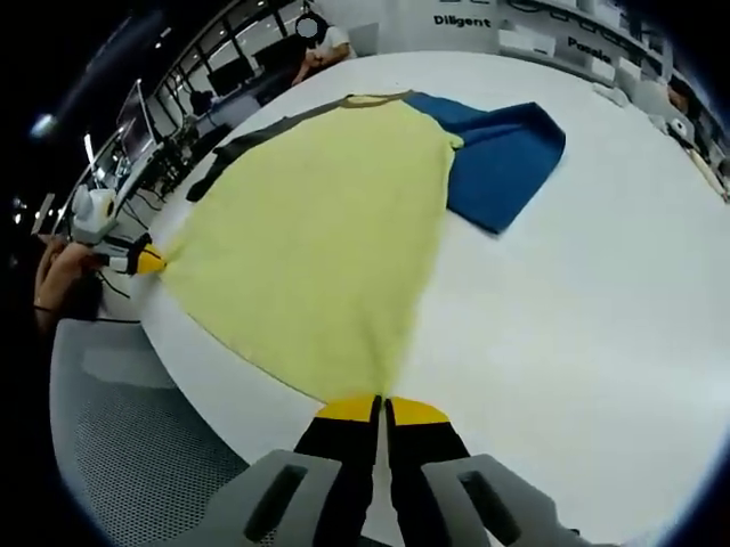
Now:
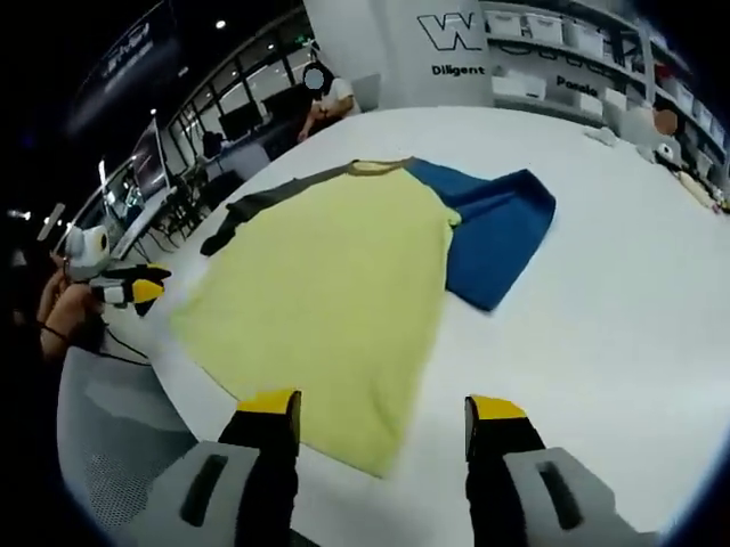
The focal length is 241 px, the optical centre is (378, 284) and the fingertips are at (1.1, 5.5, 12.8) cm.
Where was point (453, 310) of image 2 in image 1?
[455, 230]
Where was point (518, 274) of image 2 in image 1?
[525, 202]
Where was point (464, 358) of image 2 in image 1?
[468, 283]
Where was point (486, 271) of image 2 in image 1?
[490, 196]
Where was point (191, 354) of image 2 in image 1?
[177, 301]
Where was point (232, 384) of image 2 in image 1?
[219, 329]
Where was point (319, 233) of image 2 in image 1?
[309, 162]
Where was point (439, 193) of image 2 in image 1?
[439, 120]
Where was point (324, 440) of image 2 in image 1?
[310, 382]
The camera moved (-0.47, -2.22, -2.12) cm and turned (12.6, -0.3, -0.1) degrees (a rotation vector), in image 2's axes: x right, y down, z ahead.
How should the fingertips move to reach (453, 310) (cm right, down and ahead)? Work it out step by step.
Same point in image 1: (455, 230)
Lens distortion: too large to triangulate
Estimated depth: about 19.3 cm
Right of the camera: about 6.2 cm
Down from the camera: about 2.2 cm
From the fingertips = (right, down, depth) - fingertips = (6.2, 2.2, 19.3) - (1.1, 5.5, 12.8) = (5.1, -3.3, 6.5) cm
Between the fingers? no
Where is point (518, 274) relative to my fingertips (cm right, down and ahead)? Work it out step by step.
Same point in image 1: (525, 202)
Lens distortion: too large to triangulate
Estimated depth: about 19.8 cm
Right of the camera: about 13.0 cm
Down from the camera: about -1.0 cm
From the fingertips = (right, down, depth) - fingertips = (13.0, -1.0, 19.8) - (1.1, 5.5, 12.8) = (11.9, -6.5, 7.0) cm
Between the fingers? no
